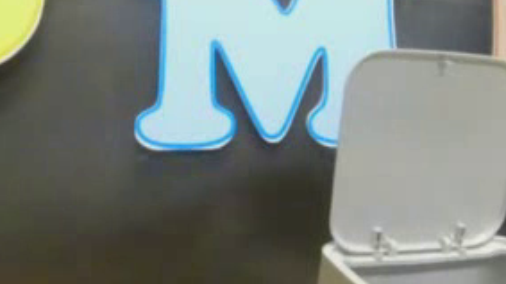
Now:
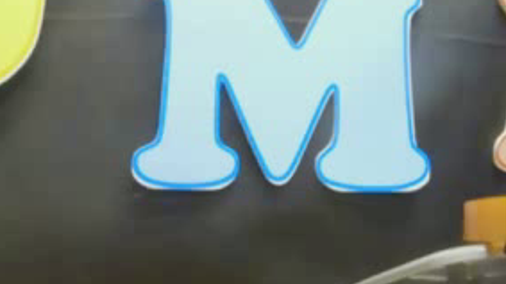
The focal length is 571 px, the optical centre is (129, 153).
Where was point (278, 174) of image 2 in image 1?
[272, 132]
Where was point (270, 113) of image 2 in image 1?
[263, 75]
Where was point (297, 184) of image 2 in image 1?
[291, 141]
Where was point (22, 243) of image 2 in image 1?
[36, 208]
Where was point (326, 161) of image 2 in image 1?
[317, 119]
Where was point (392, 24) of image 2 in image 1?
out of view
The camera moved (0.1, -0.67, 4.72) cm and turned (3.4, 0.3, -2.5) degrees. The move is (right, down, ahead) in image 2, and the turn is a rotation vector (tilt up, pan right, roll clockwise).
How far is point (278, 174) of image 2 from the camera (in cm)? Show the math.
Match in image 1: (272, 132)
Lens distortion: small
Corrected for the turn = (272, 132) rotated by (-3.4, -0.3, 2.5) degrees = (269, 172)
Parallax in x = 269 − 278 = -9 px, too small to triangulate
Depth ≈ 70.1 cm
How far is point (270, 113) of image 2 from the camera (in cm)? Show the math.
Match in image 1: (263, 75)
Lens distortion: too large to triangulate
Depth ≈ 70.1 cm
